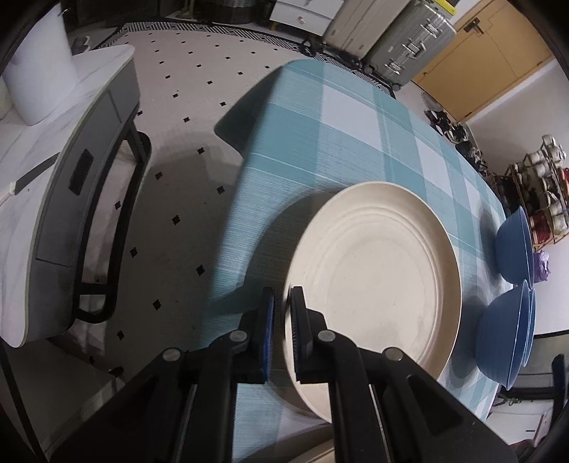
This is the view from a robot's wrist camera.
How far from the camera would you say point x=119, y=212 is, in millimetres?
=> 485 millimeters
Relative to the camera, is point x=427, y=112 farther off than point x=237, y=180? True or false?
=> true
Work out how far point x=445, y=183 is from the camera's viewpoint. (Unit: millimetres)
=> 244 millimeters
